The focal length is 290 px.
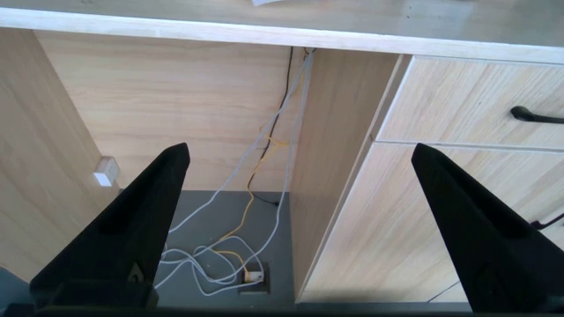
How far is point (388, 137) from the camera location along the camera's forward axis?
1.274ft

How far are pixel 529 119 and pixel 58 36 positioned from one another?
101.6 centimetres

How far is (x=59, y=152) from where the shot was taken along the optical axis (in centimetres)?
86.1

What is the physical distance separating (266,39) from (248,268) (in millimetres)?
932

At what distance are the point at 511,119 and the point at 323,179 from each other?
354 mm

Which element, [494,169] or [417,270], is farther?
[417,270]

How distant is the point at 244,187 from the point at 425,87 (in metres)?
0.991

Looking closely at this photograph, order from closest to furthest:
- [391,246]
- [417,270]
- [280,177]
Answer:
[391,246] → [417,270] → [280,177]

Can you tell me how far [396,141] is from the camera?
394 mm

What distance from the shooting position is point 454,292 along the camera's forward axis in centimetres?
88.4

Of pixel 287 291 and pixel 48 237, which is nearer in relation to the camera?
pixel 48 237

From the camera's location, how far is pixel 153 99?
36.05 inches

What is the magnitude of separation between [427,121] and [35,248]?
0.989 m

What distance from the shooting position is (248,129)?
100.7cm

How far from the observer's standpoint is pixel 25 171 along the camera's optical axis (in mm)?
747

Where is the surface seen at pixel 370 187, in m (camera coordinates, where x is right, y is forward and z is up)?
(0.141, 0.474, -0.036)

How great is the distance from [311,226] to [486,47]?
1.858 ft

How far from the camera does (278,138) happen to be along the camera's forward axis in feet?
3.401

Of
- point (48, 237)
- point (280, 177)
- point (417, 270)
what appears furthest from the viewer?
point (280, 177)

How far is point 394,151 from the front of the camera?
40.9cm

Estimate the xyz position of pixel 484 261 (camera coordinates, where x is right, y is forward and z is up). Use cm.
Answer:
(5.9, 8.6, -2.8)

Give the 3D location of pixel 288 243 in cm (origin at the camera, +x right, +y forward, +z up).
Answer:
(2.4, 113.4, -29.8)

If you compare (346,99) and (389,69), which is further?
(346,99)
